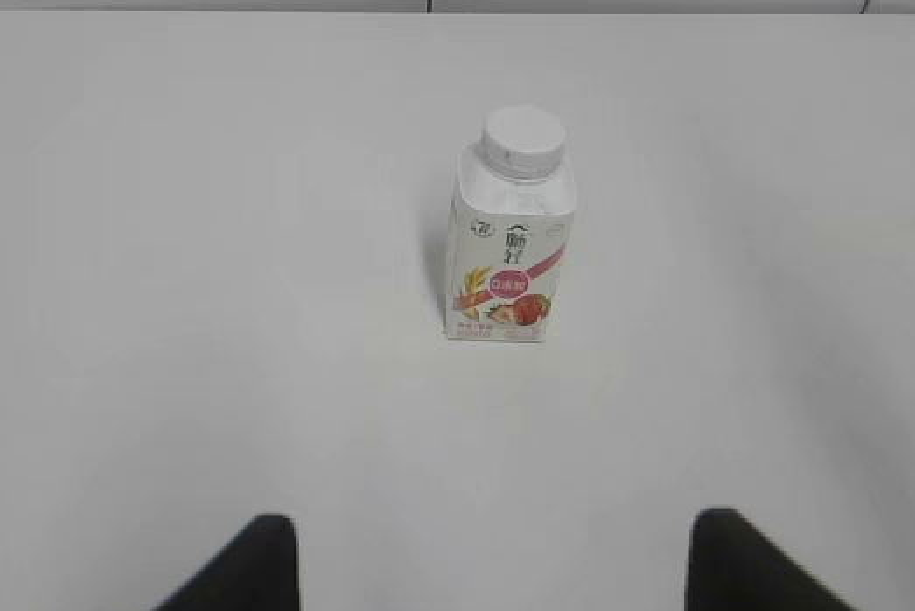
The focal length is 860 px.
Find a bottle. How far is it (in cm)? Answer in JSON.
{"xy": [509, 259], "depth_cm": 42.0}
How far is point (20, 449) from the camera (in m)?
0.399
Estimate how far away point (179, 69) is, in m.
0.614
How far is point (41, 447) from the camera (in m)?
0.401
